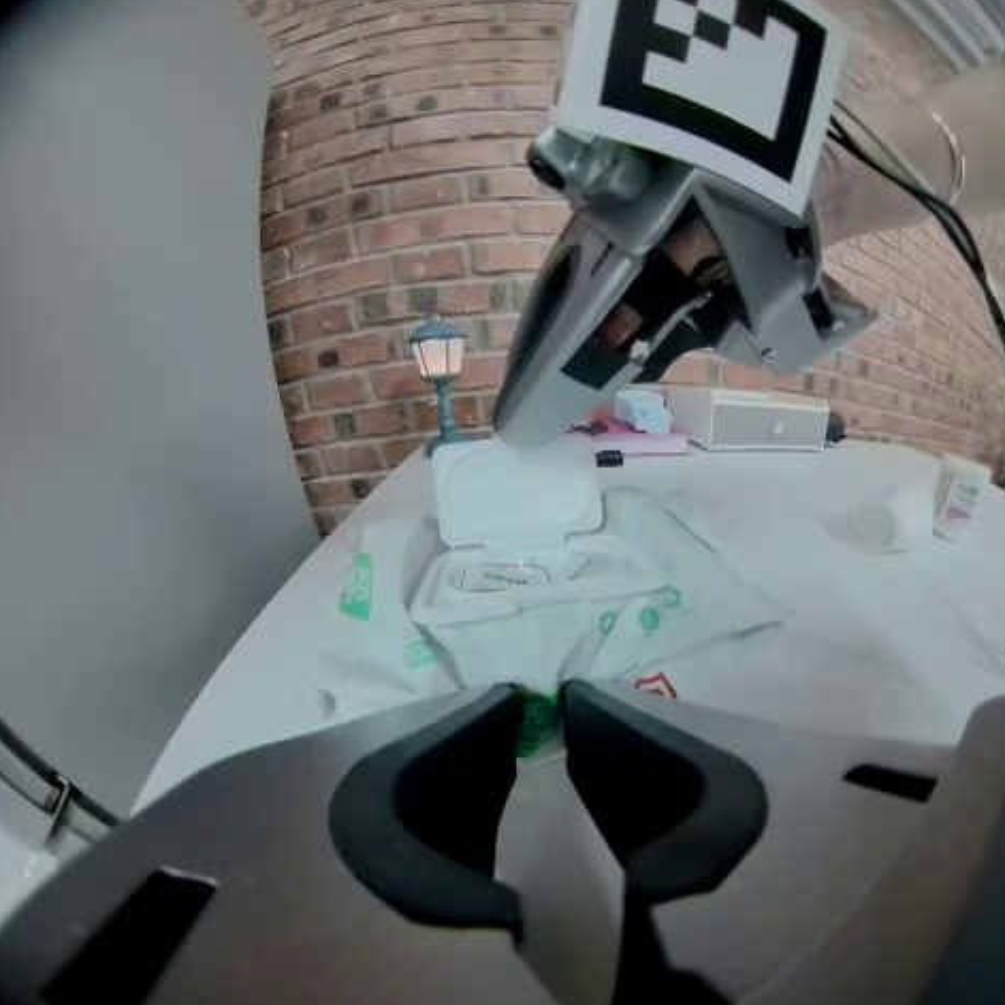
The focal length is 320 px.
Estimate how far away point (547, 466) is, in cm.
15.5
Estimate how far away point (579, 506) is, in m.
0.159
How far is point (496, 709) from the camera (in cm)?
9.4
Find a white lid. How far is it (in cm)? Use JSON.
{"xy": [500, 496], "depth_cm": 15.6}
